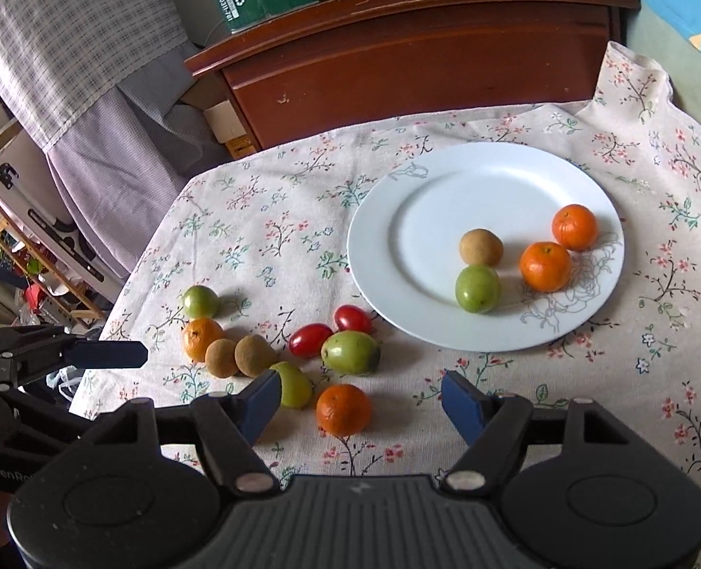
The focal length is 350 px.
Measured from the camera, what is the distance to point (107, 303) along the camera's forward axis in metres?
0.841

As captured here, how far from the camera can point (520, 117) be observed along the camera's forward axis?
1.056ft

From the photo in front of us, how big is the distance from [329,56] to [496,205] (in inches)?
9.15

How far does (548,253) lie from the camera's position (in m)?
0.190

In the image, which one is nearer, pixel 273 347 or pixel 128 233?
pixel 273 347

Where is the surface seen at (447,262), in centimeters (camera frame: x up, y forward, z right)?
(1.5, 24.2, 6.7)

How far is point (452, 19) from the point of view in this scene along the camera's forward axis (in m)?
0.264

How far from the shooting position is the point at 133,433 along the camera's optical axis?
0.071 meters

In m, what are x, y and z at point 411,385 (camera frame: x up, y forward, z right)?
(-0.058, 0.199, 0.035)

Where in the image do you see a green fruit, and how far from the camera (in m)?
(295, 386), 0.204 m

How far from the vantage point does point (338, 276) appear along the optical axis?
27.3 centimetres

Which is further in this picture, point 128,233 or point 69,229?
point 69,229

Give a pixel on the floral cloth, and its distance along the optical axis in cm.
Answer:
[278,239], 32.6 cm

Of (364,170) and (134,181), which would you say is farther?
(134,181)

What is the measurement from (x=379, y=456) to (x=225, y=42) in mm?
404

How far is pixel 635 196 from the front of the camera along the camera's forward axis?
0.217m

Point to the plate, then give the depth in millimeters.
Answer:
(413, 219), 277 millimeters

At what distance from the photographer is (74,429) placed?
10.1cm

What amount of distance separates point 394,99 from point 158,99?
412mm

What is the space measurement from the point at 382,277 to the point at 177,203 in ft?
1.138
